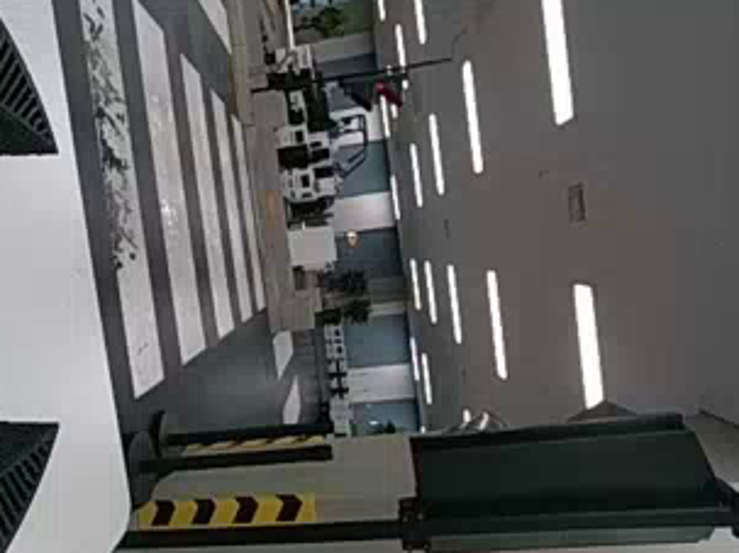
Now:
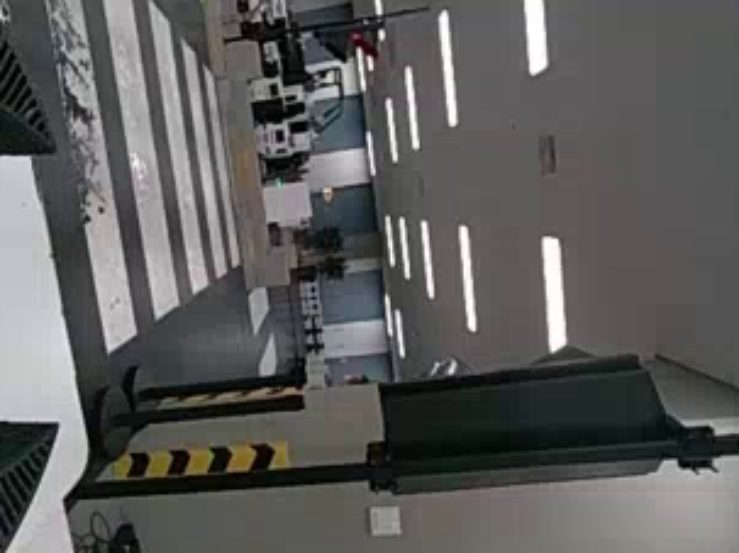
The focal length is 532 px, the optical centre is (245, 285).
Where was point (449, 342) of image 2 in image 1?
[478, 388]
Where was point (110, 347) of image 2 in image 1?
[138, 391]
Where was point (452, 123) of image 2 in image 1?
[477, 169]
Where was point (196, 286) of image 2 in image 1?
[222, 329]
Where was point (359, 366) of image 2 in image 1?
[385, 411]
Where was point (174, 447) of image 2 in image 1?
[199, 495]
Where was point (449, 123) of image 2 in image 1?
[475, 169]
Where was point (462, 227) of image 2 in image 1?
[490, 273]
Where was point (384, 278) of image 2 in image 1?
[409, 322]
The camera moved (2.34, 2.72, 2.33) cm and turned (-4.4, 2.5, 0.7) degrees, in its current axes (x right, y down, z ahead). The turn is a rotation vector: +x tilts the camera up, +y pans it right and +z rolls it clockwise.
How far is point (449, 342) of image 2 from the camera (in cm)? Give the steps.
Same point in image 1: (478, 388)
Lens distortion: small
Without the rotation = (478, 388) rotated by (4.4, -2.5, -0.7) degrees = (449, 342)
Parallax in x = 449 − 449 = 0 px, too small to triangulate
Depth by eye ≈ 756.1 cm
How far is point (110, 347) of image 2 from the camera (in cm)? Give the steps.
Same point in image 1: (138, 391)
Lens distortion: small
Without the rotation = (138, 391) rotated by (4.4, -2.5, -0.7) degrees = (116, 351)
Parallax in x = 116 − 110 = 6 px, too small to triangulate
Depth by eye ≈ 253.5 cm
